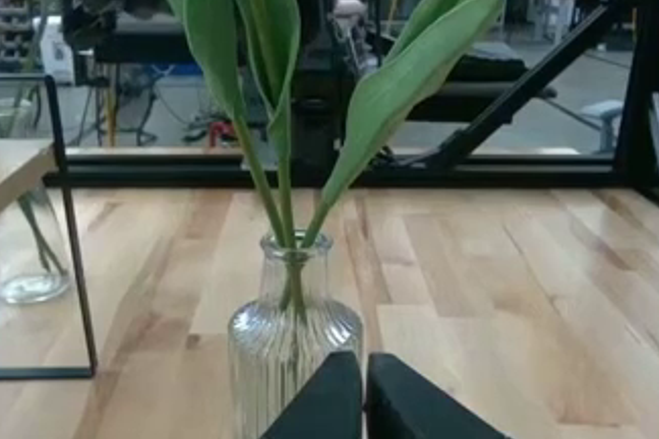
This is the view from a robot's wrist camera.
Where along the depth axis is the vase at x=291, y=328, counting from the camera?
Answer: Roughly 0.260m from the viewpoint.
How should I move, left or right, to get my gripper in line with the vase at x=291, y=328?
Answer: I'd say left.
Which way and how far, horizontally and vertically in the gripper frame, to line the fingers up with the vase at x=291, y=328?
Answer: You'd move 0.016m left and 0.057m down.
